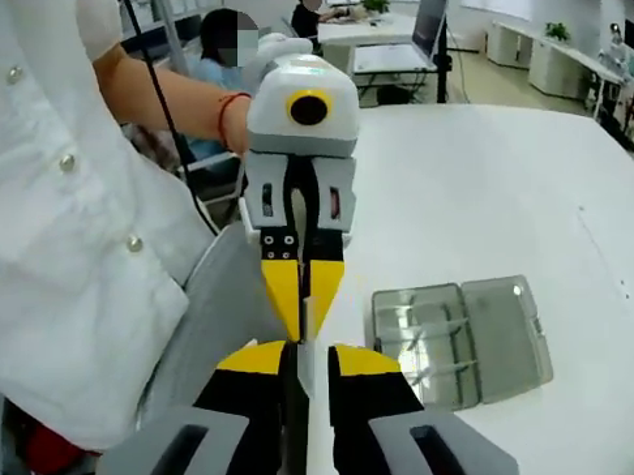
How far does the surface at (470, 75) lie from the point of view of this shot?
a) 2780 mm b) 1598 mm
a)
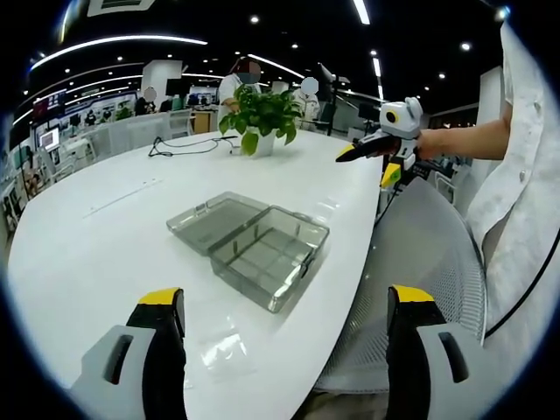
How far does the box at (262, 249) lie from the point of view of this shot?
a) 141 mm b) 639 mm c) 300 mm
c)
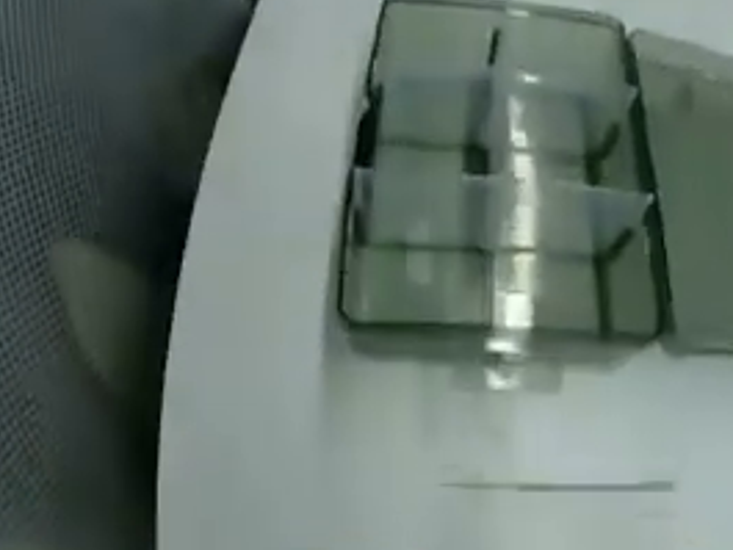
How far does the box at (493, 200) lie from the point of view of this shot?
a) 120 mm b) 55 mm c) 25 mm d) 263 mm
d)
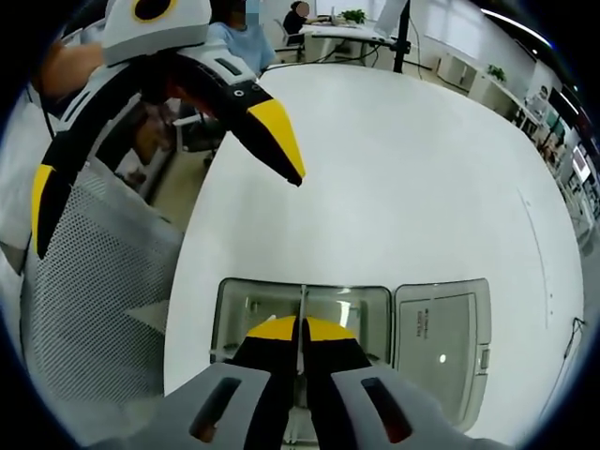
How far does the surface at (349, 158) lie from the point of view of this shot?
a) 106 mm b) 234 mm c) 71 mm d) 157 mm
b)
